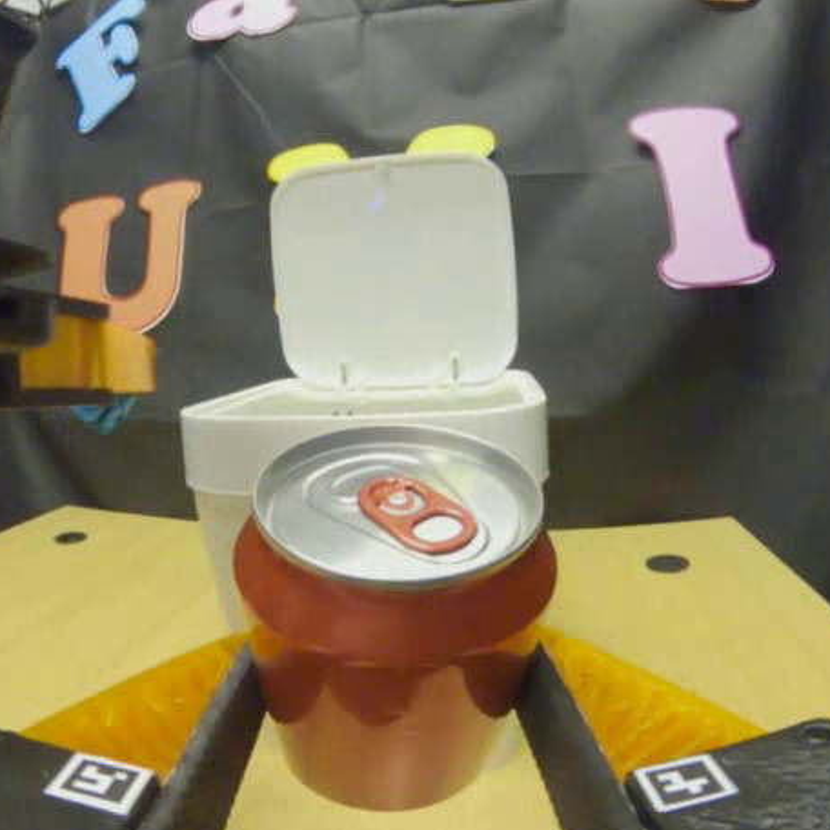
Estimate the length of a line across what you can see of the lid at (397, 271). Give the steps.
True size ≈ 19.0 cm
Edge pixels: (275, 279), (514, 265)
Size in pixels = √((514 − 275)² + (279 − 265)²) = 239 px
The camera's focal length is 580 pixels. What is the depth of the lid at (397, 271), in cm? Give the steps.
Depth = focal length × true size ÷ size in pixels = 580 × 19.0 ÷ 239 = 46.1 cm
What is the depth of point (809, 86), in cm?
59.6
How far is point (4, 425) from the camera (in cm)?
99.5
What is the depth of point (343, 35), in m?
0.82
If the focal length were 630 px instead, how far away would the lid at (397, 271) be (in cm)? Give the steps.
Depth = focal length × true size ÷ size in pixels = 630 × 19.0 ÷ 239 = 50.1 cm
